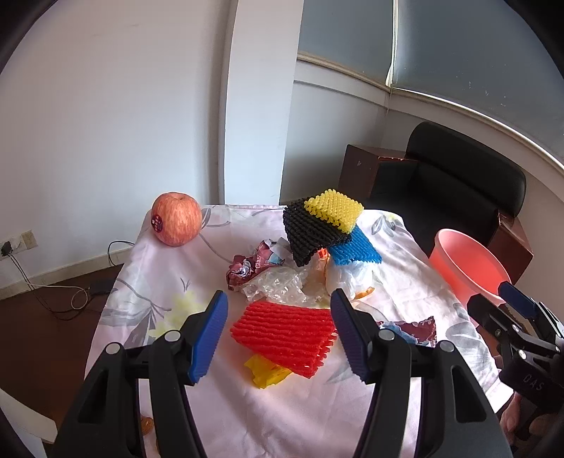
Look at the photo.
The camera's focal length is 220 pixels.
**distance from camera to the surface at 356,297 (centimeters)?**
~24 centimeters

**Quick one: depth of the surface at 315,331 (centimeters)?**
~17 centimeters

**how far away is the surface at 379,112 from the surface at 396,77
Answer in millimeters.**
~354 millimeters

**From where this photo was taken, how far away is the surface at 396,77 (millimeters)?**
~1115 millimeters

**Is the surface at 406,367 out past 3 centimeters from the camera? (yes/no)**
Yes

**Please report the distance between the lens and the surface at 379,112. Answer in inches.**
~51 inches

